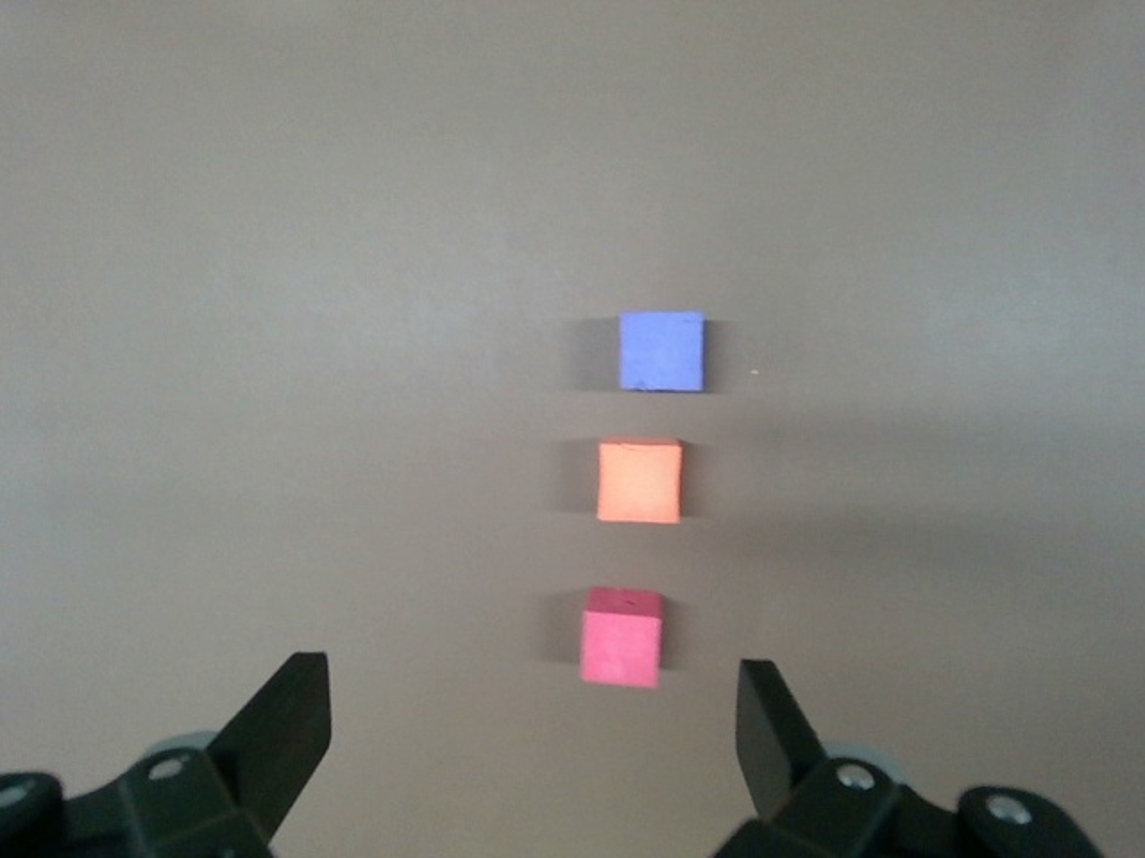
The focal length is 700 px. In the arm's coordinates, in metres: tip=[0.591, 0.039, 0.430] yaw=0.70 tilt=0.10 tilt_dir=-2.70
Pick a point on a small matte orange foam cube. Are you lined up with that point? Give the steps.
Small matte orange foam cube: pixel (637, 465)
Spot straight below the gripper: (611, 483)
Gap right in the picture: about 0.020 m
Gap up in the picture: about 0.014 m
Picture right, in the arm's axes = (cos(yaw), sin(yaw)) = (cos(0.70), sin(0.70)) = (0.765, 0.644)
Picture up, in the arm's axes = (-sin(yaw), cos(yaw)) = (-0.644, 0.765)
Move = gap right * picture right + gap up * picture up = 0.020 * (0.765, 0.644) + 0.014 * (-0.644, 0.765) = (0.006, 0.024) m
Target = tip + move = (0.591, 0.039) + (0.006, 0.024) = (0.597, 0.063) m
Distance to move = sqrt(0.006^2 + 0.024^2) = 0.025 m
Lined up (within 0.02 m)? 0.025 >= 0.02, so no
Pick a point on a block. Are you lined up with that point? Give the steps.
Block: pixel (621, 617)
Spot straight below the gripper: (611, 483)
Gap right in the picture: about 0.007 m
Gap up in the picture: about -0.107 m
Picture right, in the arm's axes = (cos(yaw), sin(yaw)) = (cos(0.70), sin(0.70)) = (0.765, 0.644)
Picture up, in the arm's axes = (-sin(yaw), cos(yaw)) = (-0.644, 0.765)
Move = gap right * picture right + gap up * picture up = 0.007 * (0.765, 0.644) + (-0.107) * (-0.644, 0.765) = (0.074, -0.077) m
Target = tip + move = (0.591, 0.039) + (0.074, -0.077) = (0.665, -0.038) m
Distance to move = sqrt(0.074^2 + (-0.077)^2) = 0.107 m
Lined up (within 0.02 m)? 0.107 >= 0.02, so no
